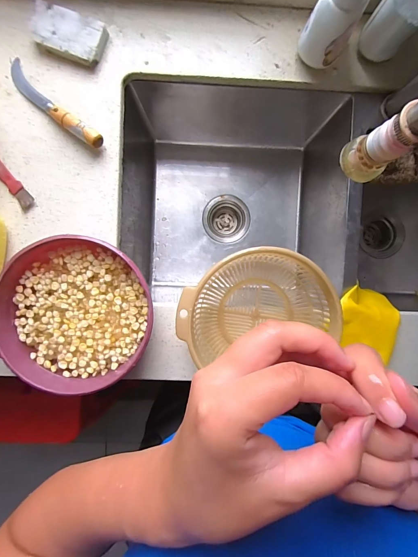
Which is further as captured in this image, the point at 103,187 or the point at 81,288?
the point at 103,187

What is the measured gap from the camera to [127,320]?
405 millimetres

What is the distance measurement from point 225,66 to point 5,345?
512 mm

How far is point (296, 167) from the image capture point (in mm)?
647

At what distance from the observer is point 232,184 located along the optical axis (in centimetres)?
65.7

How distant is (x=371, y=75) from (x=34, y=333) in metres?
0.64

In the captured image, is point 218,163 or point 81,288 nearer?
point 81,288

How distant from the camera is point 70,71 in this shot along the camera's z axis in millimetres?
432

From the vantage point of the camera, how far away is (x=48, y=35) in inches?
16.24

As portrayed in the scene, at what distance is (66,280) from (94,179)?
16.3 centimetres

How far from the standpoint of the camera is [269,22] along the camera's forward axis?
0.43 m

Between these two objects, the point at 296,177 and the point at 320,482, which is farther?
the point at 296,177

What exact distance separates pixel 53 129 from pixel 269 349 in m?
0.48

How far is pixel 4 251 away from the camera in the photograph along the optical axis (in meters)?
0.43

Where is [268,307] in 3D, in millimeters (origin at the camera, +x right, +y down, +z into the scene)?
(95, 46, 456)

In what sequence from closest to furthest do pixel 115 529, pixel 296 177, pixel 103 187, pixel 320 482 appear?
pixel 320 482 < pixel 115 529 < pixel 103 187 < pixel 296 177

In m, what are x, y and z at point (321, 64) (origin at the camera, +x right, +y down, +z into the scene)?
(0.166, -0.316, 0.414)

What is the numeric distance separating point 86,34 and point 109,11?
0.06 metres

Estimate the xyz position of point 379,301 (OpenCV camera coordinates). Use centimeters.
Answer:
(29.2, 3.9, 48.6)

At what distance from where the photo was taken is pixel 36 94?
1.413ft

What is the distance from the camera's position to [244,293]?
17.98 inches

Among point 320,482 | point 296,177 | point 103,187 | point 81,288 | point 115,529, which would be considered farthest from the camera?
point 296,177

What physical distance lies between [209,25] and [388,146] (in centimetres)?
38.2
